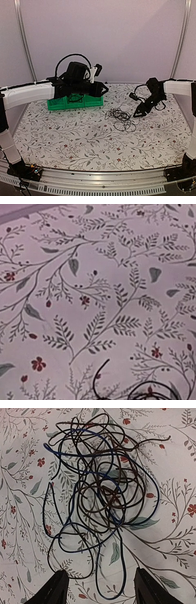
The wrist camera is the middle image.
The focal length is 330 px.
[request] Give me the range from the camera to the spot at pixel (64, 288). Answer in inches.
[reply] roughly 16.9 inches
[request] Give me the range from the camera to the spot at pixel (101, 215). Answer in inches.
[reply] roughly 21.0 inches
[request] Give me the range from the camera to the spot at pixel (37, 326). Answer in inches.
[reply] roughly 15.3 inches
